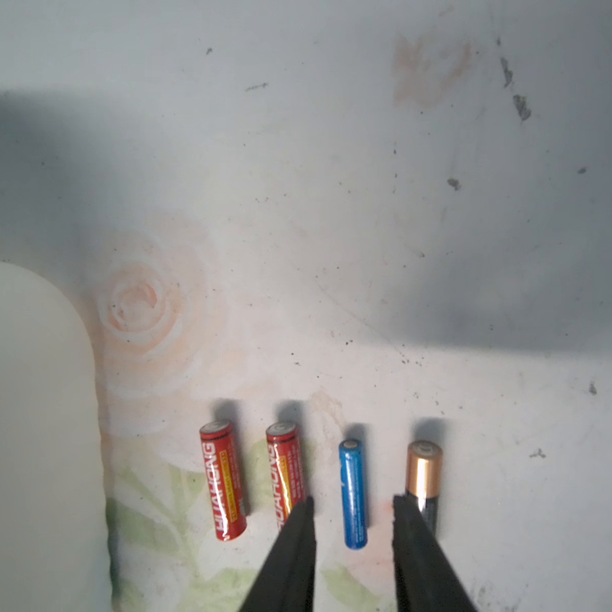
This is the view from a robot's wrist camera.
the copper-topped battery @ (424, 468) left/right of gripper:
right
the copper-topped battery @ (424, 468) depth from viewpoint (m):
0.137
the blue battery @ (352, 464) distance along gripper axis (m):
0.040
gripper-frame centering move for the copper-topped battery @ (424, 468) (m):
0.032 to the right / 0.025 down
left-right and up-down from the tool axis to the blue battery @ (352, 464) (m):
0.004 to the right / 0.029 down
